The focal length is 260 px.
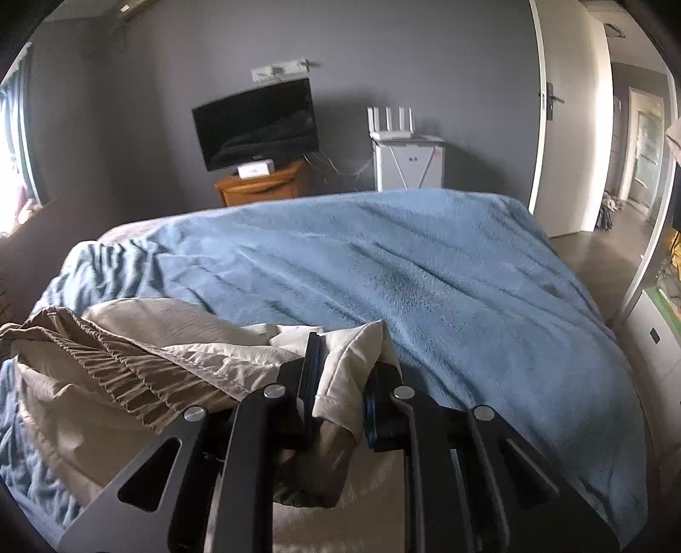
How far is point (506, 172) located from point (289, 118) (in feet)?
4.544

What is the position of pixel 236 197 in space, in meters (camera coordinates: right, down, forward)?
(-0.577, -0.454, 1.329)

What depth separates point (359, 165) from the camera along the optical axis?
1.458 metres

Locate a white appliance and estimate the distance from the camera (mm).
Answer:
(409, 164), 1287 mm

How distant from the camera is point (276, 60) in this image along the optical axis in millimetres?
1123

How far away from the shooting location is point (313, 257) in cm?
45.2

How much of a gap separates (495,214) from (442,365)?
1.204 ft

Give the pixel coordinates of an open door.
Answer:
(566, 128)

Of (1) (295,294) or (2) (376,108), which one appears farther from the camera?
(2) (376,108)

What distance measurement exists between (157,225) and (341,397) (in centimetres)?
84.5

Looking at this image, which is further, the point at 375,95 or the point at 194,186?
the point at 194,186

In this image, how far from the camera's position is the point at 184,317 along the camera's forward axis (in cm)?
29.9

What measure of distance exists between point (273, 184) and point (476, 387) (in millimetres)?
1289

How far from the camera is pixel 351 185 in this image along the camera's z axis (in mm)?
1517

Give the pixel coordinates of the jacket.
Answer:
[183, 340]

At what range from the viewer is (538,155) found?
1.211 metres

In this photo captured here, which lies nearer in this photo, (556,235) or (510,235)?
(510,235)

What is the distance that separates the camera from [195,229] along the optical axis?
0.592 metres

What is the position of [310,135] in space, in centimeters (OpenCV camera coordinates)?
(-16.6, -80.0, 130.2)

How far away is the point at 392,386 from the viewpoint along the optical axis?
0.270 feet
